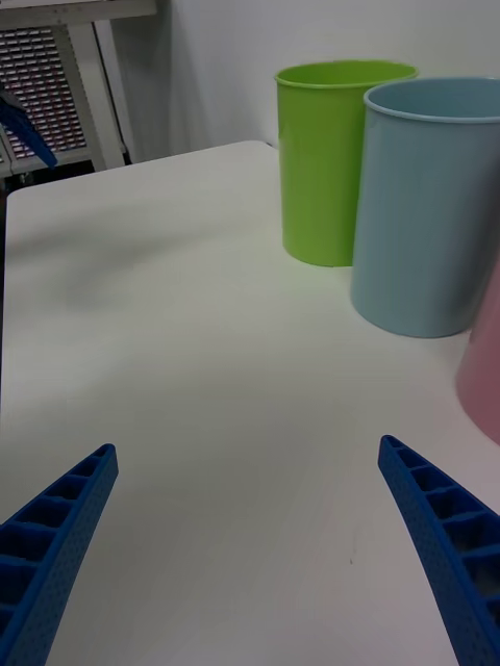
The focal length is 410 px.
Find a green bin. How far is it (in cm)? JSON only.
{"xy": [320, 119], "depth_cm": 44.4}
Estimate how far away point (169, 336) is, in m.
0.480
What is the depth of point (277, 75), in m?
0.485
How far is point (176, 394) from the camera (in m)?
0.412
